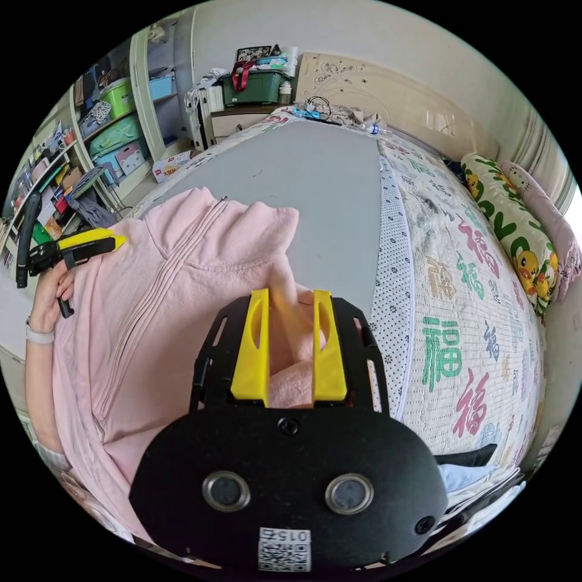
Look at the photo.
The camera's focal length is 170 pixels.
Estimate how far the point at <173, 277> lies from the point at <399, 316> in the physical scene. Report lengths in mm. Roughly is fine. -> 332
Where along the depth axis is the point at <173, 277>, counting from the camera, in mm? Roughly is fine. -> 202
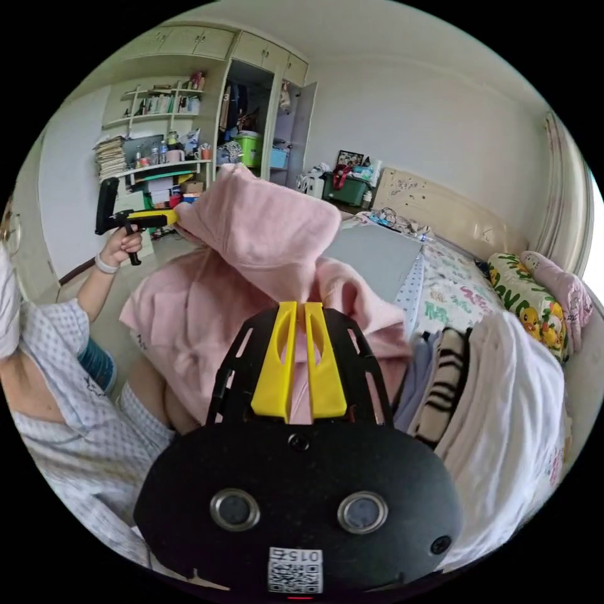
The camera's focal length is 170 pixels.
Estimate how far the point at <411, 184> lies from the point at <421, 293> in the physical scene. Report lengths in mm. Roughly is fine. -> 2082
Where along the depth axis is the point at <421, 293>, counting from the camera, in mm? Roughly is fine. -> 609
